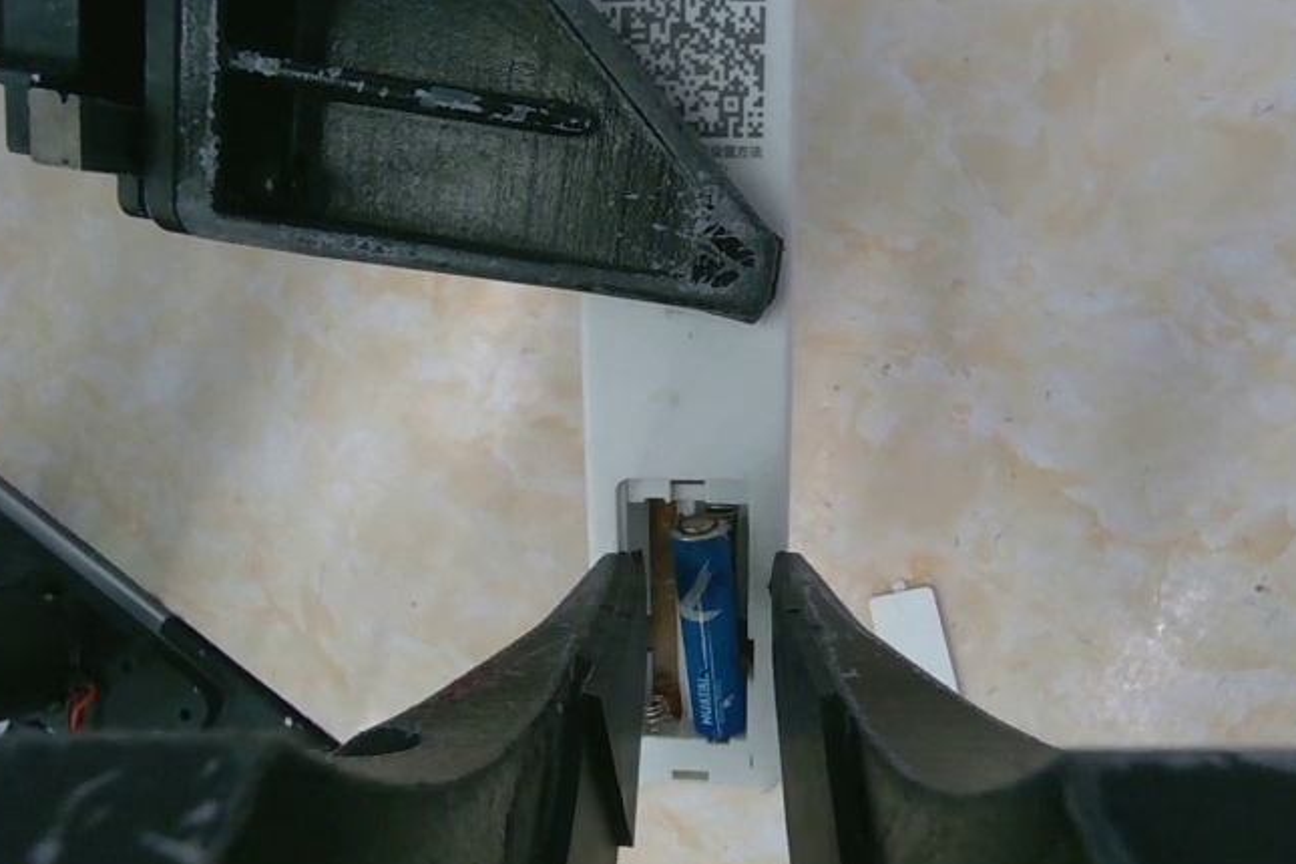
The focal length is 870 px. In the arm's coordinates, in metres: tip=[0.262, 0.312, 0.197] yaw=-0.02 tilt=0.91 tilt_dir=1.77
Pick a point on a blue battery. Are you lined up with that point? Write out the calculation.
Blue battery: at (706, 579)
Going straight down, the gripper lands at: (707, 568)
Offset right in the image ≈ -0.001 m
Offset up in the image ≈ -0.002 m
Image right, in the arm's axes = (cos(yaw), sin(yaw)) = (cos(-0.02), sin(-0.02)) = (1.000, -0.020)
Image up, in the arm's axes = (-sin(yaw), cos(yaw)) = (0.020, 1.000)
Move = offset right × image right + offset up × image up = -0.001 × (1.000, -0.020) + (-0.002) × (0.020, 1.000) = (-0.001, -0.002) m
Target = tip + move = (0.262, 0.312) + (-0.001, -0.002) = (0.261, 0.310) m
Distance to move = √((-0.001)² + (-0.002)²) = 0.002 m
Lined up (within 0.02 m)? 0.002 < 0.02, so yes
